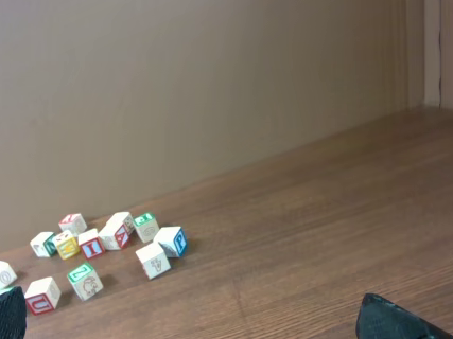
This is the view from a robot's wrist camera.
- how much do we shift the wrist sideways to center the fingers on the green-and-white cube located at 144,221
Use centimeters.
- Left: 7.1 centimeters
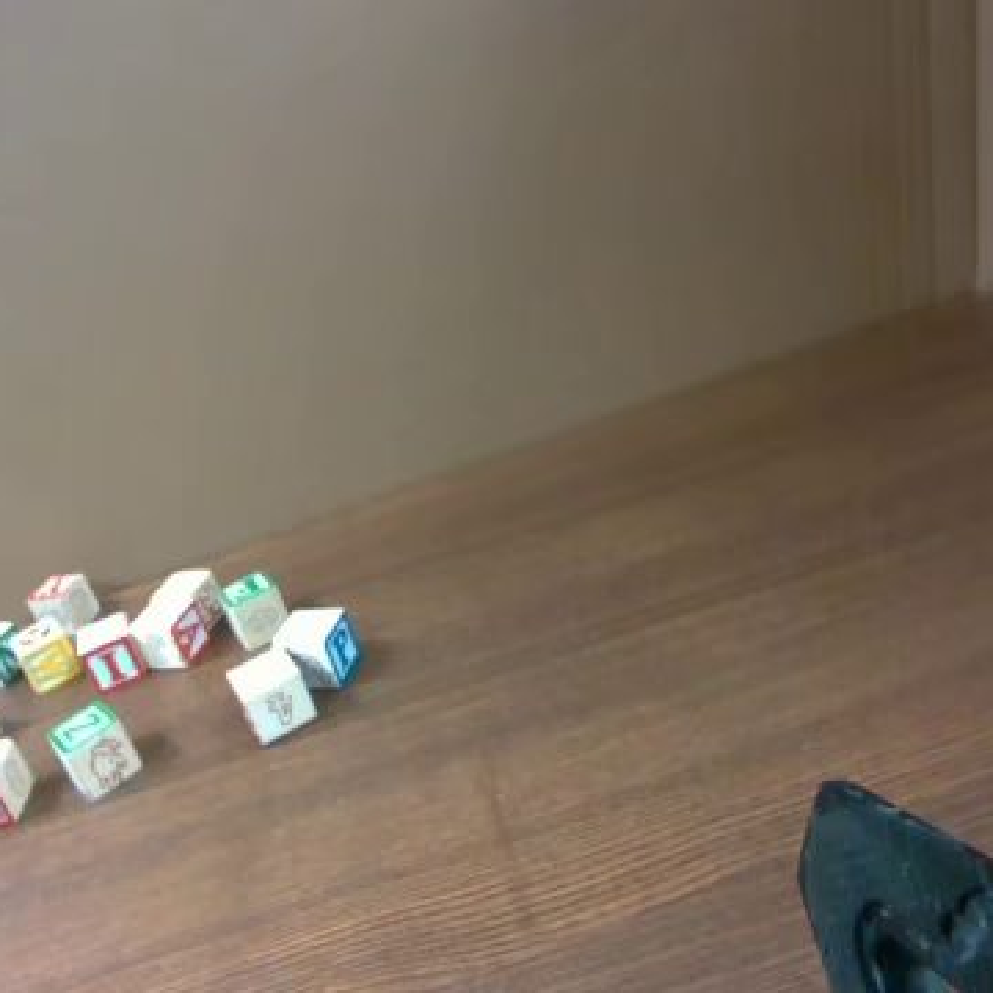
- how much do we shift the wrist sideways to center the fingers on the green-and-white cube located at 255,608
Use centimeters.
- Left: 6.8 centimeters
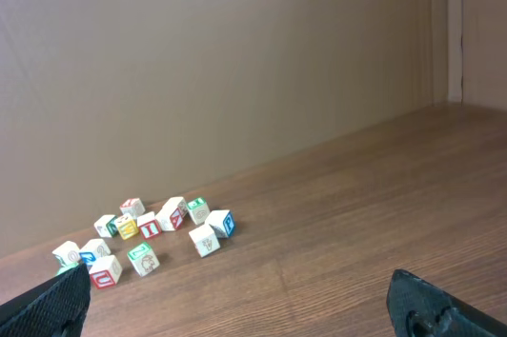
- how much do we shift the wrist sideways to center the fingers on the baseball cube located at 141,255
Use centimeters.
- Left: 13.7 centimeters
